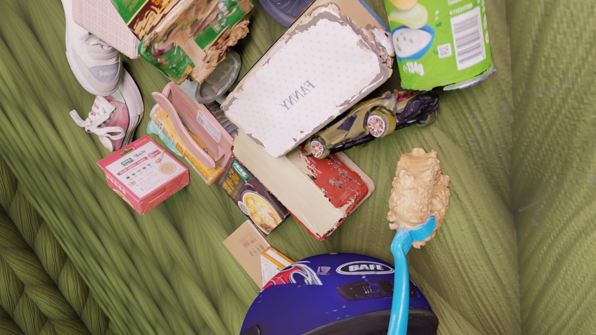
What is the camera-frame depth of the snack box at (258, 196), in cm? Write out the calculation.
Opposite edges: (225, 170), (279, 225)
Real size across the view ≈ 11.2 cm
Size in pixels = √((279 − 225)² + (225 − 170)²) = 77 px
Focal length ≈ 430 px
Depth = focal length × real size ÷ size in pixels = 430 × 11.2 ÷ 77 = 62.5 cm
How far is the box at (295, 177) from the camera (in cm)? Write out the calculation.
Opposite edges: (238, 129), (336, 227)
Real size across the view ≈ 16.7 cm
Size in pixels = √((336 − 238)² + (227 − 129)²) = 139 px
Depth = focal length × real size ÷ size in pixels = 430 × 16.7 ÷ 139 = 51.7 cm
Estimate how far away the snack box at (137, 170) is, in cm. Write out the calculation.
Opposite edges: (115, 192), (172, 154)
Real size across the view ≈ 12.8 cm
Size in pixels = √((172 − 115)² + (192 − 154)²) = 69 px
Depth = focal length × real size ÷ size in pixels = 430 × 12.8 ÷ 69 = 79.8 cm
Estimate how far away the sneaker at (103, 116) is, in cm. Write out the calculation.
Opposite edges: (77, 124), (133, 80)
Real size across the view ≈ 13.6 cm
Size in pixels = √((133 − 77)² + (124 − 80)²) = 71 px
Depth = focal length × real size ÷ size in pixels = 430 × 13.6 ÷ 71 = 82.4 cm
